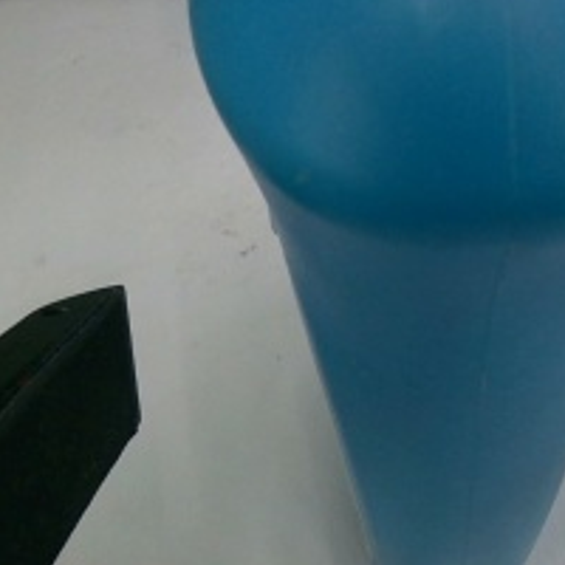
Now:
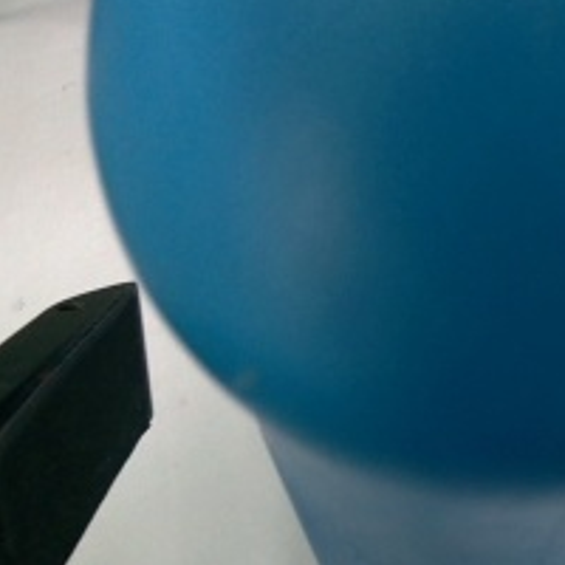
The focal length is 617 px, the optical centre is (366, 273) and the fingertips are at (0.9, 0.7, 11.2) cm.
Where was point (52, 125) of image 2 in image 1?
[63, 97]
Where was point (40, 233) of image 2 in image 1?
[59, 196]
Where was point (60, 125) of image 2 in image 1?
[72, 97]
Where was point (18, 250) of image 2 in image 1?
[38, 211]
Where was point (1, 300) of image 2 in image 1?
[25, 256]
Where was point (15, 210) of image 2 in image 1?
[33, 175]
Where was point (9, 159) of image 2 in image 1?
[25, 128]
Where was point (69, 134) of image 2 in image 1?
[81, 104]
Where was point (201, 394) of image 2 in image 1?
[211, 338]
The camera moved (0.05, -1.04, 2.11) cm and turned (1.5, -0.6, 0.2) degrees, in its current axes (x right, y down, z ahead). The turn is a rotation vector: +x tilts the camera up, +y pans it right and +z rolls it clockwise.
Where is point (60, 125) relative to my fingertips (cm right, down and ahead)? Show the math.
Same point in image 1: (72, 97)
Lens distortion: small
Corrected for the turn = (72, 97) rotated by (-1.5, 0.6, -0.2) degrees = (81, 116)
Shift in x = 81 - 60 = 21 px
Pixels from centre = 81 - 366 = -285 px
Depth = (focal length · move right - pixels from centre · move ahead) / shift = (617 · 0.05 - (-285) · 2.11) / 21 = (30.85 - (-601.35)) / 21 = 632.2 / 21 = 30.1 cm
Right of the camera = (x - centre x) · depth / focal length = (60 - 366) · 30.1 / 617 = -14.9 cm
Down from the camera = (y - centre y) · depth / focal length = (125 - 273) · 30.1 / 617 = -7.2 cm
From the fingertips = (right, down, depth) - fingertips = (-14.9, -7.2, 30.1) - (0.9, 0.7, 11.2) = (-15.8, -7.9, 18.9) cm
If I closed now, would that point be between the fingertips? no
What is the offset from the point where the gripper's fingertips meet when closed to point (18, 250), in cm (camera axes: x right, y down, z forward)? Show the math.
Same point in image 1: (38, 211)
Lens distortion: small
Corrected for the turn = (38, 211) rotated by (-1.5, 0.6, -0.2) degrees = (47, 229)
Shift in x = 47 - 18 = 29 px
Pixels from centre = 47 - 366 = -319 px
Depth = (focal length · move right - pixels from centre · move ahead) / shift = (617 · 0.05 - (-319) · 2.11) / 29 = (30.85 - (-673.09)) / 29 = 703.94 / 29 = 24.3 cm
Right of the camera = (x - centre x) · depth / focal length = (18 - 366) · 24.3 / 617 = -13.7 cm
Down from the camera = (y - centre y) · depth / focal length = (250 - 273) · 24.3 / 617 = -0.9 cm
From the fingertips = (right, down, depth) - fingertips = (-13.7, -0.9, 24.3) - (0.9, 0.7, 11.2) = (-14.6, -1.6, 13.1) cm
If I closed now, would that point be between the fingertips? no
